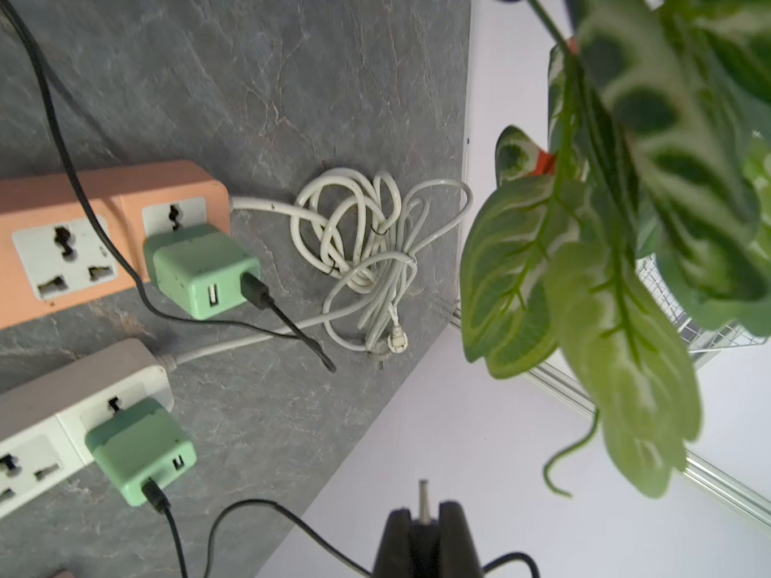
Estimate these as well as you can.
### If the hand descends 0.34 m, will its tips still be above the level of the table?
no

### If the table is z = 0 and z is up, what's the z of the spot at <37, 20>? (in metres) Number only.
0.000

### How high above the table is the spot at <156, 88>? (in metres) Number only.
0.000

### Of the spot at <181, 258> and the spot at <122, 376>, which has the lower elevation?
spot at <122, 376>

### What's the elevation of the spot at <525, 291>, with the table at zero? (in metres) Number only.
0.217

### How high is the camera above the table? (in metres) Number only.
0.234

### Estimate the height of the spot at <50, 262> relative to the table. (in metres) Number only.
0.031

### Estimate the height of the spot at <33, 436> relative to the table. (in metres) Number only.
0.031

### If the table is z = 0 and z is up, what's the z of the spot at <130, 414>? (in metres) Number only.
0.037

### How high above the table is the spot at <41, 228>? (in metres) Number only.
0.031

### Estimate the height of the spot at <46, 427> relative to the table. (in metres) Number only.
0.031

